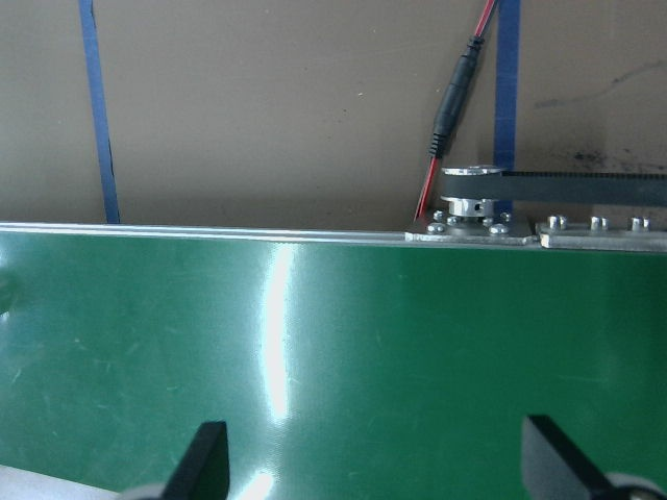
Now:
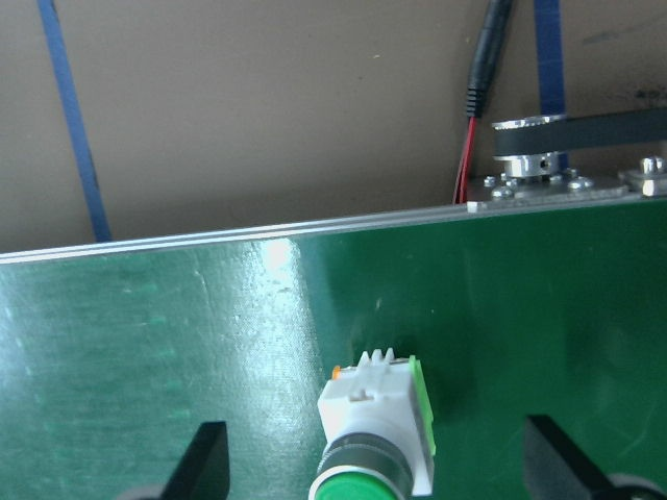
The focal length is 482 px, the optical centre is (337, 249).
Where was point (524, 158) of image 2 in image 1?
[464, 201]
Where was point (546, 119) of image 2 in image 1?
[484, 171]
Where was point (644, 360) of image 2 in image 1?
[534, 378]
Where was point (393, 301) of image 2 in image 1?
[341, 306]
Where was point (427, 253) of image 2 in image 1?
[371, 271]
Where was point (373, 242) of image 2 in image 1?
[329, 256]
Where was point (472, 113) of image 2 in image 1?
[433, 154]
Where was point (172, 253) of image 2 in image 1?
[167, 244]
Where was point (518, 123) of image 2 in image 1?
[461, 171]
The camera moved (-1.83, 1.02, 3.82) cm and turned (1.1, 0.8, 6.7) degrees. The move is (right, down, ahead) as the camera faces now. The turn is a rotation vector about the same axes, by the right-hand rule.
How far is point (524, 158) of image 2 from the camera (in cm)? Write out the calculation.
Match in image 1: (464, 201)
Lens distortion: small
Without the rotation = (464, 201) rotated by (-1.1, -0.8, -6.7) degrees = (451, 196)
Parallax in x = 451 − 524 = -73 px
Pixels from centre = 451 − 337 = 114 px
Depth = (focal length × move right − pixels from centre × move ahead) / parallax = (482 × (-1.83) − 114 × 3.82) / (-73) = (-882.06 − 435.48) / (-73) = -1317.54 / (-73) = 18.0 cm
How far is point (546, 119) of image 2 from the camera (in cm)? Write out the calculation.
Match in image 1: (484, 171)
Lens distortion: small
Without the rotation = (484, 171) rotated by (-1.1, -0.8, -6.7) degrees = (467, 165)
Parallax in x = 467 − 546 = -79 px
Pixels from centre = 467 − 337 = 130 px
Depth = (focal length × move right − pixels from centre × move ahead) / parallax = (482 × (-1.83) − 130 × 3.82) / (-79) = (-882.06 − 496.6) / (-79) = -1378.66 / (-79) = 17.5 cm
